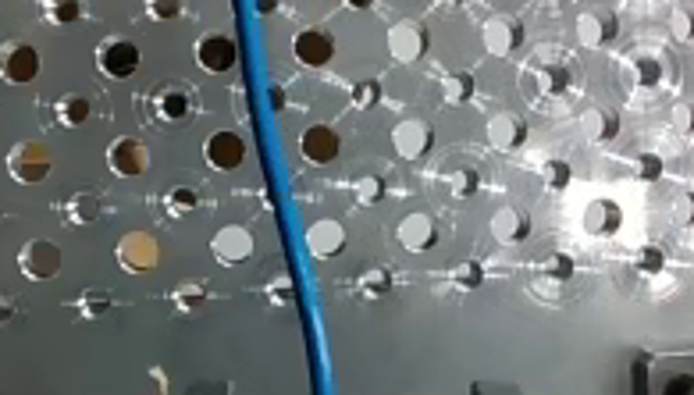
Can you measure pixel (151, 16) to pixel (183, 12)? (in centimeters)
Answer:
around 0.7 cm
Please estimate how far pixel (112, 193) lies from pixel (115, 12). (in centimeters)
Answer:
around 3.7 cm
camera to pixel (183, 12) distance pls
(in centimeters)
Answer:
around 22.3 cm
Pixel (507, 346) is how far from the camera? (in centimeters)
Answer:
around 23.3 cm
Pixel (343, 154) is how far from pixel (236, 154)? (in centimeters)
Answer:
around 2.3 cm
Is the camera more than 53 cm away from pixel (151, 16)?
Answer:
no
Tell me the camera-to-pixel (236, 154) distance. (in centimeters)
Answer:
around 23.0 cm
